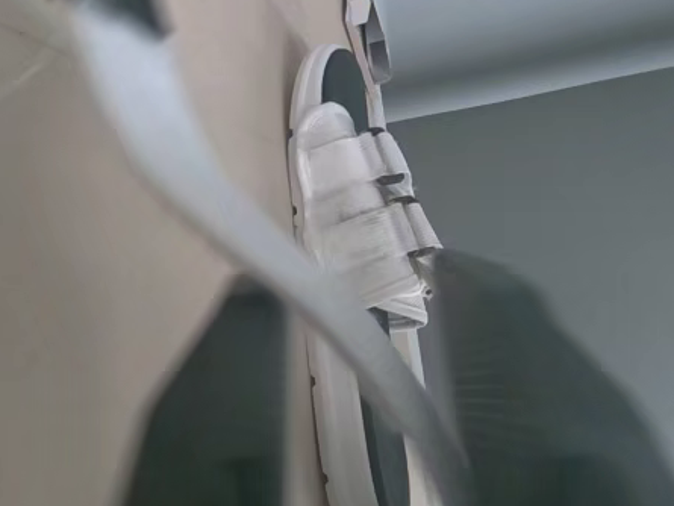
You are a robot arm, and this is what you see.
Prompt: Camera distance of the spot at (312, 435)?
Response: 25.8 cm.

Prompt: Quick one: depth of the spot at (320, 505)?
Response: 25.1 cm.

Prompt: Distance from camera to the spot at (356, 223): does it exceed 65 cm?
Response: No.

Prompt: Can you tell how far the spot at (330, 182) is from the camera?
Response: 28.0 cm.

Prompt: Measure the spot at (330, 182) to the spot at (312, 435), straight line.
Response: 11.4 cm.

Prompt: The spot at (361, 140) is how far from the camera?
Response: 29.5 cm.

